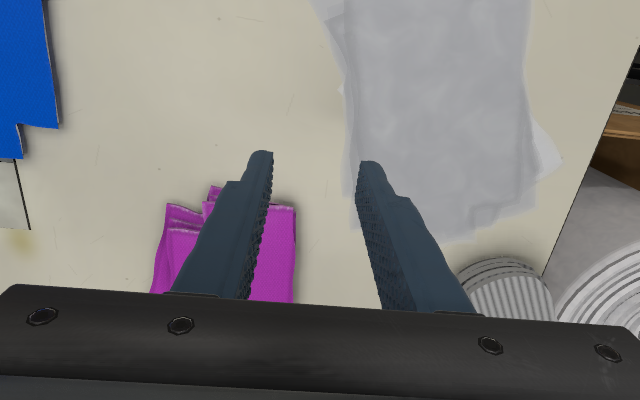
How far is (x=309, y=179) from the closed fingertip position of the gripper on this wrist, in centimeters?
16.7

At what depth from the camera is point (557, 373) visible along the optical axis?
0.070m

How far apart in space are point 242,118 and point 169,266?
175 mm

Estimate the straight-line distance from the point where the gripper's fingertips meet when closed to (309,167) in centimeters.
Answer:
16.3

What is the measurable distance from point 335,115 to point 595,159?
0.973m

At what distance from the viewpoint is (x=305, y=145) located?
0.360m

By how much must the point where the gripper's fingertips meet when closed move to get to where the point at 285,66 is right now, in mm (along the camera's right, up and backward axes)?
(-27, 102, -123)

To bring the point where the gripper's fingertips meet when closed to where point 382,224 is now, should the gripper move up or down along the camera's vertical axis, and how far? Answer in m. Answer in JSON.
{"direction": "down", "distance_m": 0.022}

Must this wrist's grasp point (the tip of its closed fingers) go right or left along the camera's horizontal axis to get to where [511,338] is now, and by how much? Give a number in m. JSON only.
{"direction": "right", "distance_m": 0.041}

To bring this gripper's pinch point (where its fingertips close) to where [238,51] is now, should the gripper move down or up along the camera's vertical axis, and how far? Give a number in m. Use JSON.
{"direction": "up", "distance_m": 0.113}

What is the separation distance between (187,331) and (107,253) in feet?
1.280

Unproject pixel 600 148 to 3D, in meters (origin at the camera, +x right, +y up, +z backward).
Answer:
(0.730, 0.134, -0.999)

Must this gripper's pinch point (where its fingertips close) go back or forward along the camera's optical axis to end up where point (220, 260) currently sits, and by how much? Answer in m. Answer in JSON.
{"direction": "back", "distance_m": 0.101}

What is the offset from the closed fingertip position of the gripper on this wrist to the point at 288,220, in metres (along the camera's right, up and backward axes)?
(-0.028, -0.033, -0.167)

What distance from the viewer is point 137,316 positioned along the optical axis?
2.78 inches

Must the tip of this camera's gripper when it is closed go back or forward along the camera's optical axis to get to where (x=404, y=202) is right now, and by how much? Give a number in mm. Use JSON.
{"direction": "back", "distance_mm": 49}

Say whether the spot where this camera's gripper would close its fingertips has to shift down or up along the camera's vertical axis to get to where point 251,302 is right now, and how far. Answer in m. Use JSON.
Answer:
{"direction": "down", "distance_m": 0.033}

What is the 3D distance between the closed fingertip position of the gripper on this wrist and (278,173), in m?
0.168

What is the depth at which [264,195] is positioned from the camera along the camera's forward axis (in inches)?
6.15

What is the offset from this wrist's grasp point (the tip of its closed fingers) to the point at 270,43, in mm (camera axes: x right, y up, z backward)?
(-39, 119, -115)
